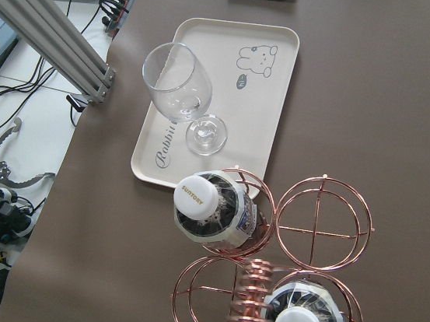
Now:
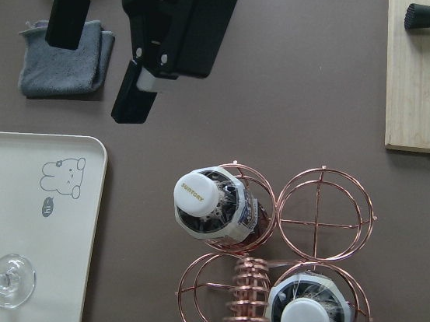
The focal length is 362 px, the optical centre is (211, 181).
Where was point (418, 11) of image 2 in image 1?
out of view
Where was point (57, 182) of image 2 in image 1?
[251, 63]
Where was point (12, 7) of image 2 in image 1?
out of view
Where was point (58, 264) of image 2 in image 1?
[248, 127]
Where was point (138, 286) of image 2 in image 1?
[316, 152]
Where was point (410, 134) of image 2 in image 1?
out of view
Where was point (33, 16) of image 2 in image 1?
out of view
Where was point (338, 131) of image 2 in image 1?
out of view
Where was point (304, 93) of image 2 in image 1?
out of view
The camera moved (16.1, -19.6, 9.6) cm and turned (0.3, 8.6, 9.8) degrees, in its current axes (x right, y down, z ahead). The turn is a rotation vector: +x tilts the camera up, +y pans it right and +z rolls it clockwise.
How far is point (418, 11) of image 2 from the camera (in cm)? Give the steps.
Match in image 1: out of view, so can't triangulate
Depth ≈ 45.9 cm
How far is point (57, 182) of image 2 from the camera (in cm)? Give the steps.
Match in image 1: (251, 63)
Lens distortion: small
Corrected for the turn = (251, 63) rotated by (-0.3, -8.6, -9.8) degrees = (176, 65)
Parallax in x = 176 − 57 = 119 px
Pixels from centre = 176 − 211 = -35 px
Depth = (focal length × move right − pixels from centre × move ahead) / parallax = (362 × 16.1 − (-35) × 9.6) / 119 = (5828.2 − (-336)) / 119 = 6164.2 / 119 = 51.8 cm
